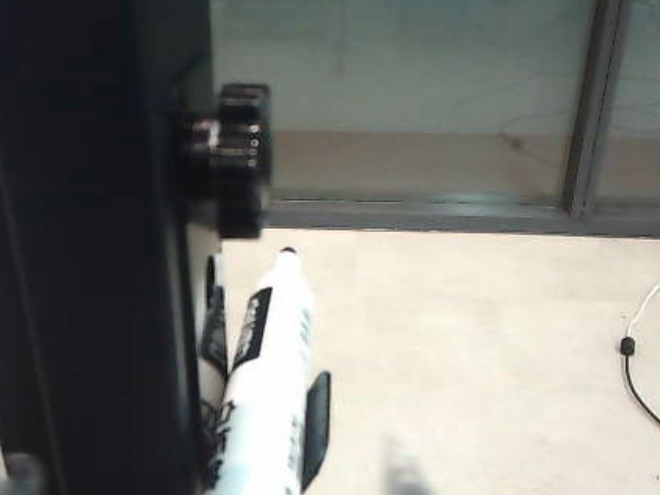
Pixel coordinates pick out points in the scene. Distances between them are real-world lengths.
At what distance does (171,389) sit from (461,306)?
1.547m

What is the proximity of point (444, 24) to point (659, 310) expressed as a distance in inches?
31.15

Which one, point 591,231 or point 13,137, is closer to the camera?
point 13,137

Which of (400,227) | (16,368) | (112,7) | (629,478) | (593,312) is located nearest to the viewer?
(112,7)

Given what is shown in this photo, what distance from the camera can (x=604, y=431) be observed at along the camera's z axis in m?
1.306

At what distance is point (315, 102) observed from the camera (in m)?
1.718

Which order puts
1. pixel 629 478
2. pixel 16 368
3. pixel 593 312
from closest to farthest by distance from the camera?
pixel 16 368
pixel 629 478
pixel 593 312

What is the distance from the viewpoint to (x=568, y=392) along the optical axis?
1388mm

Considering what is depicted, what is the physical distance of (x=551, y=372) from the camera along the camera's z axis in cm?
143.6

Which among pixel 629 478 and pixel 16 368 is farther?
pixel 629 478

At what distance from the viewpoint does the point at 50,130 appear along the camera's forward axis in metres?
0.082

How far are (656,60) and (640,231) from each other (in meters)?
0.449

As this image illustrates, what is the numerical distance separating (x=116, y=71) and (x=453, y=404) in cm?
132.5

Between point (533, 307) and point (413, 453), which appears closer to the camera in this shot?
point (413, 453)

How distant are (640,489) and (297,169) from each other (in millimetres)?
1022

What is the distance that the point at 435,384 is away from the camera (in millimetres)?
1388

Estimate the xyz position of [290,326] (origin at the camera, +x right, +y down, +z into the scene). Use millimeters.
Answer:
(-8, 16, 148)

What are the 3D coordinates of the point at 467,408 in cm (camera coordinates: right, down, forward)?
(24.8, 29.0, 133.7)

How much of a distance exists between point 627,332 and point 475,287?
0.323 metres

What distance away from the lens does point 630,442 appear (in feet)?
4.220

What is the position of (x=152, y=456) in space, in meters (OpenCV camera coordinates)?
(-0.027, 0.032, 0.109)

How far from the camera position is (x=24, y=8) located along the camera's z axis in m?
0.075

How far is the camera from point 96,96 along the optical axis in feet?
0.263
